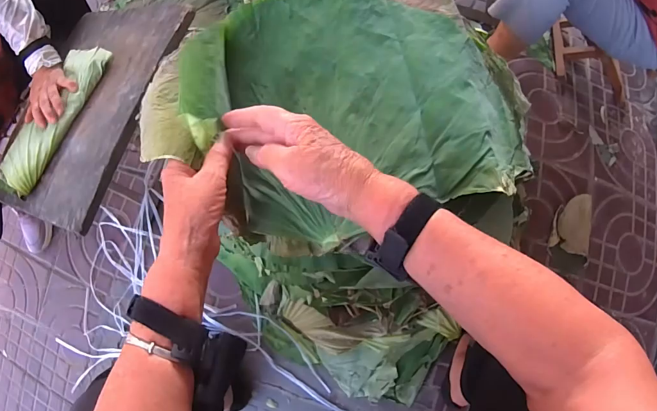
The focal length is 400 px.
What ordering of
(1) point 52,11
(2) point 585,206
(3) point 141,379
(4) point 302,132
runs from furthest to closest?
(2) point 585,206 → (1) point 52,11 → (4) point 302,132 → (3) point 141,379

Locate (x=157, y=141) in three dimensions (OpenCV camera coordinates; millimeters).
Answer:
(-168, -65, 361)

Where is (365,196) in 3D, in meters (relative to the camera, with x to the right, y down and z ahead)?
(0.028, -0.007, 0.299)

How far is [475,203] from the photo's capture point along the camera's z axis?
448 mm

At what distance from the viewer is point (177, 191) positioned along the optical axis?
0.322m

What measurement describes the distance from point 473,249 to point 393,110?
0.198m

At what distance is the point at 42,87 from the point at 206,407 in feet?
2.093

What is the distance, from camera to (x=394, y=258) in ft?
1.010

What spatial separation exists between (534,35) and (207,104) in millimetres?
700

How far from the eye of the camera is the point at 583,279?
0.797 metres

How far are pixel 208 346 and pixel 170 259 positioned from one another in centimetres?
8.5

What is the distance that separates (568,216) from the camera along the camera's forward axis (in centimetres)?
81.3

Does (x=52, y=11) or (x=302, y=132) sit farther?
(x=52, y=11)

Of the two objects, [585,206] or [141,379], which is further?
[585,206]

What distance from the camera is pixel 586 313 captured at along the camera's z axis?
0.729ft

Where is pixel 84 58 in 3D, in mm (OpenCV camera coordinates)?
(-437, -277, 585)

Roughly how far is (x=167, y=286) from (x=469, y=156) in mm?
313

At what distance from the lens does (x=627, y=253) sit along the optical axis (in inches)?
32.20

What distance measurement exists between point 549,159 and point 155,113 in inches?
35.86

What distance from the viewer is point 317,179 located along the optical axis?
0.305 metres

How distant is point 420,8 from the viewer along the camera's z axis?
0.455m

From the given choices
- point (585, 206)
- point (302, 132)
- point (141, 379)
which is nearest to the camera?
point (141, 379)
